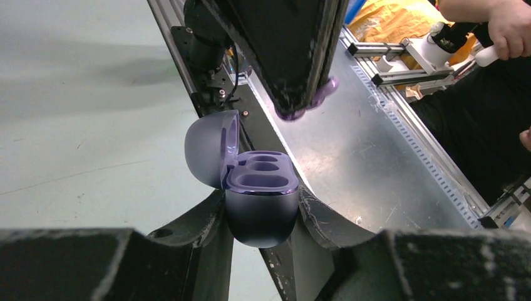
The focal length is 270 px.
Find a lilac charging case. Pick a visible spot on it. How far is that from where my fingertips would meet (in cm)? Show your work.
Where the fingertips would meet: at (264, 185), depth ≈ 14.9 cm
Lilac charging case: at (255, 175), depth ≈ 10.1 cm
Forward = object depth - fingertip depth = 10.1 - 14.9 = -4.8 cm
Right of the fingertips ≈ -0.3 cm
Down from the fingertips ≈ -1.0 cm
Straight-line distance = sqrt(forward^2 + right^2 + down^2) = sqrt((-4.8)^2 + (-0.3)^2 + (-1.0)^2) = 4.9 cm
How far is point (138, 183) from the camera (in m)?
0.358
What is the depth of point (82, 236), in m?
0.033
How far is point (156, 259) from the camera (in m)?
0.044
